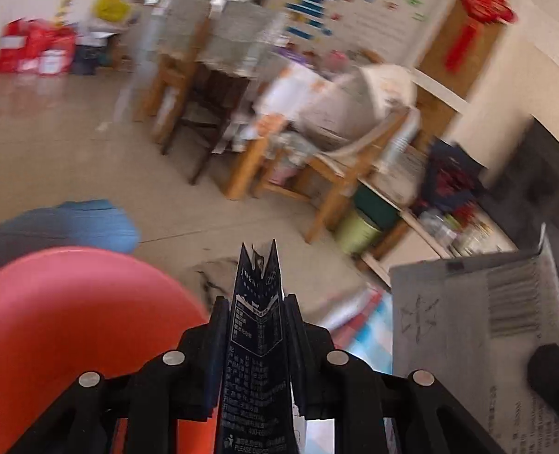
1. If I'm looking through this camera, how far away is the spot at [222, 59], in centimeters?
Approx. 107.0 centimeters.
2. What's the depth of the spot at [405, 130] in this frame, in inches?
Approx. 48.4 inches.
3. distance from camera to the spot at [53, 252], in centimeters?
Approx. 18.2 centimeters.
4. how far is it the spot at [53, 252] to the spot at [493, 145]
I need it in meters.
Approx. 1.939 meters.
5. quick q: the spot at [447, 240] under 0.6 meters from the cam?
No.
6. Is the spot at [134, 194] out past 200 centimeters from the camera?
No.
